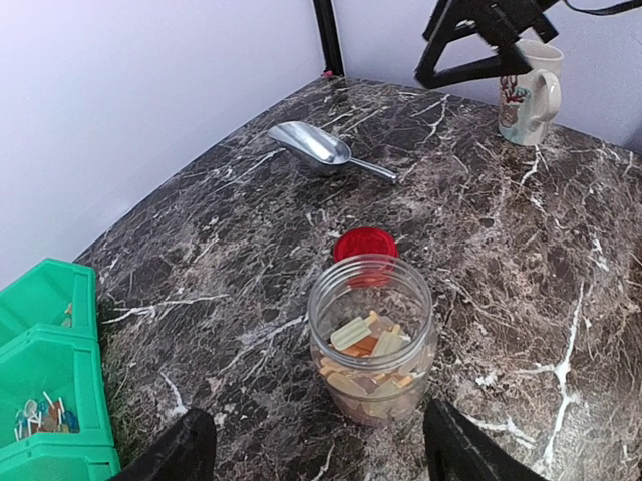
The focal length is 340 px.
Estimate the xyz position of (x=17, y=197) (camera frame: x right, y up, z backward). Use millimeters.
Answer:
(-434, 65, -373)

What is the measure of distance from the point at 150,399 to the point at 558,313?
0.387 m

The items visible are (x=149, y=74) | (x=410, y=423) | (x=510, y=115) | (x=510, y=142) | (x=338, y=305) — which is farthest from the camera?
(x=149, y=74)

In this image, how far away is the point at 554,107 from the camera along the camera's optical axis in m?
0.317

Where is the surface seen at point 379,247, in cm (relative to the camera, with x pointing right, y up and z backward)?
(6.7, -0.5, -33.9)

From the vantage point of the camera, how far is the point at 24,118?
0.343 m

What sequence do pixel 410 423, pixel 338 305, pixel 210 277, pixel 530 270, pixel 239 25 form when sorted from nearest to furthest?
pixel 338 305, pixel 410 423, pixel 530 270, pixel 210 277, pixel 239 25

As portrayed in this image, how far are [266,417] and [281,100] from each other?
593 millimetres

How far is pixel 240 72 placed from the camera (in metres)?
0.598

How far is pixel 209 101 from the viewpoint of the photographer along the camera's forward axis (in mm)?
574

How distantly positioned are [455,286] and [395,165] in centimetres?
19.9

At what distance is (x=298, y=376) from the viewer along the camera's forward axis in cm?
27.4

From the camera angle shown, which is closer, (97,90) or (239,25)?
(97,90)

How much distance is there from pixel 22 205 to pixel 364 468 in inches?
21.48

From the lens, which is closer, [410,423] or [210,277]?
[410,423]

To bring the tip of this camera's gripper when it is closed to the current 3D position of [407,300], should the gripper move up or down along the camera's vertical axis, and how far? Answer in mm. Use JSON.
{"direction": "up", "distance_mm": 24}

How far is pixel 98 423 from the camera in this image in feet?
0.751

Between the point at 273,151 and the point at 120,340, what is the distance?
0.349 metres

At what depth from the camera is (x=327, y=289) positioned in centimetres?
17.7

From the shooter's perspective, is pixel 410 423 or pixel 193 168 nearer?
pixel 410 423

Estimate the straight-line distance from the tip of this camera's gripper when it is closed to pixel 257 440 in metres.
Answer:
0.187

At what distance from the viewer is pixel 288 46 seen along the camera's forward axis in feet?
2.148

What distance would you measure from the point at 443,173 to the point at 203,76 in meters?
0.437

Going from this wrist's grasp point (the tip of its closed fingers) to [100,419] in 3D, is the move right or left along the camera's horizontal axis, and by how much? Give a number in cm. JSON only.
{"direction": "left", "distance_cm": 18.7}

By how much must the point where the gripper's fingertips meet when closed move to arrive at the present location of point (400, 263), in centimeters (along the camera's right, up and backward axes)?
(4.3, 4.3, -8.3)

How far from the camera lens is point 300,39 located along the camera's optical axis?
0.669 meters

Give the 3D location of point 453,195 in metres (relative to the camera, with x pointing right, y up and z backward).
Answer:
(0.166, 0.054, -0.380)
